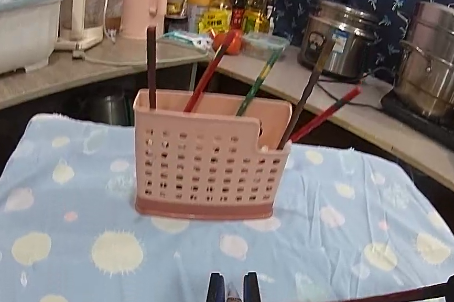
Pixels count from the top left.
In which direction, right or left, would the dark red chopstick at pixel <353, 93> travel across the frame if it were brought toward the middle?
Left

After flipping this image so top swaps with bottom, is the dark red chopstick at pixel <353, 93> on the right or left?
Right

